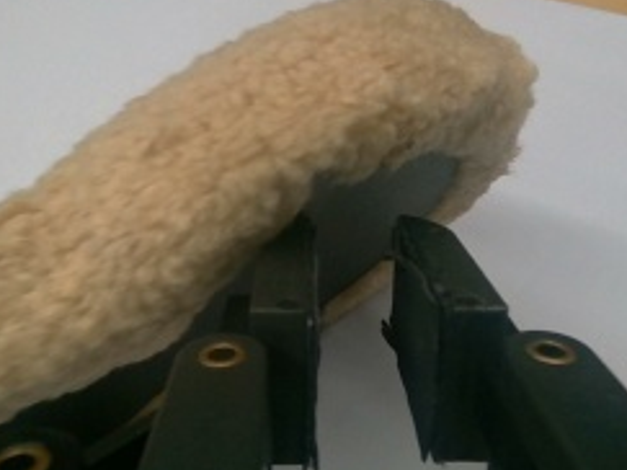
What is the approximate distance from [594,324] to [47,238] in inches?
6.73

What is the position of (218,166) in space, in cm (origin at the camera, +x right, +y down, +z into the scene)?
(-1.5, -1.0, 8.5)

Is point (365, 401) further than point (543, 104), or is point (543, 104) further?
point (543, 104)

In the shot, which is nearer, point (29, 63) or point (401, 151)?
point (401, 151)

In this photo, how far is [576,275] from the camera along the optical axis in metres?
0.198

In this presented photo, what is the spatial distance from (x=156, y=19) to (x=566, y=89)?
9.09 inches

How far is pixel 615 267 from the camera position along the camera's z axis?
19.8 cm

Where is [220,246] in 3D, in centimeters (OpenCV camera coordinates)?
(-1.4, 0.2, 8.6)

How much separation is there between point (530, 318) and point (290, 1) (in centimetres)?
23.1

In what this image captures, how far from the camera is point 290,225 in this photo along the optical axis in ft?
0.321

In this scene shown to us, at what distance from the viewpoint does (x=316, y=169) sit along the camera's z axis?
0.090m

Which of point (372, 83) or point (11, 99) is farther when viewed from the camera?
point (11, 99)

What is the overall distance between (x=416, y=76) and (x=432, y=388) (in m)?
0.051

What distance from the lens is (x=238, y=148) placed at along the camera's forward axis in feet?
0.282

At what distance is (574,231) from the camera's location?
209mm

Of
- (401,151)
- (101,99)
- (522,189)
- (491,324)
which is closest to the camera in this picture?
(491,324)

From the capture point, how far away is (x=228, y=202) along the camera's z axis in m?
0.085

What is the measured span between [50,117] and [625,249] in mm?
269

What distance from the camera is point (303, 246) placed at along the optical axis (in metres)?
0.091

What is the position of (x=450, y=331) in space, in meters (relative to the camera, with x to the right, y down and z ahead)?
(0.018, 0.013, 0.075)

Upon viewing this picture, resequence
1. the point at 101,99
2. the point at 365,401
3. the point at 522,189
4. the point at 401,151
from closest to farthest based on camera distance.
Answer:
the point at 401,151, the point at 365,401, the point at 522,189, the point at 101,99

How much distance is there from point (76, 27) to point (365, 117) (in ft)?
1.011

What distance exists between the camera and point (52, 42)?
1.077 feet
